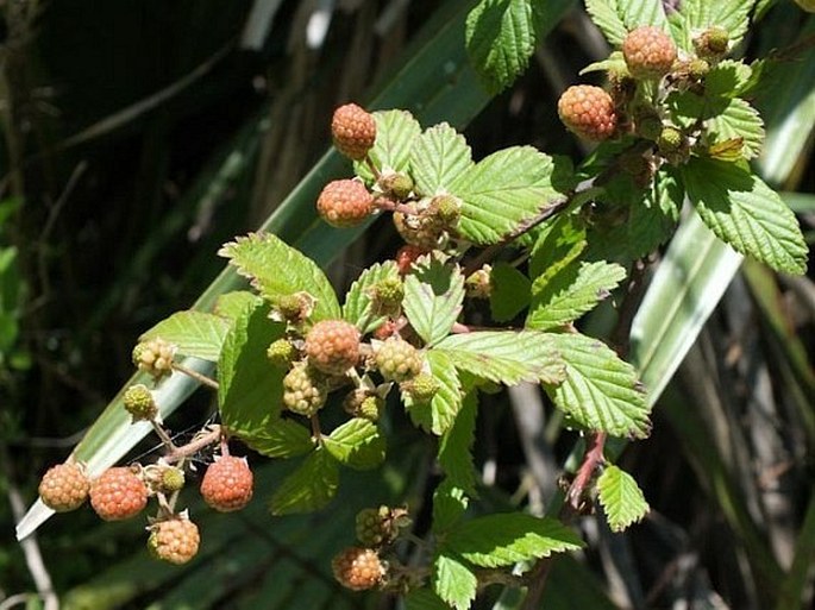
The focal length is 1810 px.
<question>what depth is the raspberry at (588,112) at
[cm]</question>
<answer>37.5cm from the camera.</answer>
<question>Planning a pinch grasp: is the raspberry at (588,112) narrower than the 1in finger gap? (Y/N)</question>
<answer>Y</answer>
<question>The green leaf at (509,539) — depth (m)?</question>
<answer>Roughly 0.406m from the viewpoint.</answer>
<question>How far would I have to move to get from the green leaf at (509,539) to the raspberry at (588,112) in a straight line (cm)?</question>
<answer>Straight line: 9.8cm.</answer>
